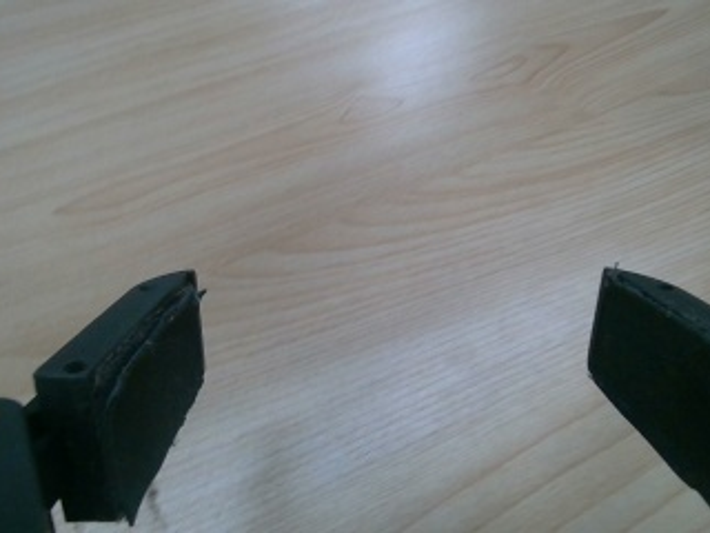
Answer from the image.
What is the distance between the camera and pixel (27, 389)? 15.3 cm
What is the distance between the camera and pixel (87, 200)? 19.5 cm
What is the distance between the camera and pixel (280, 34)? 25.4 cm
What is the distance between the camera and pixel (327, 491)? 14.0 cm
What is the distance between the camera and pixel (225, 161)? 20.7 cm
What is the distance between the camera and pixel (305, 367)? 15.9 cm
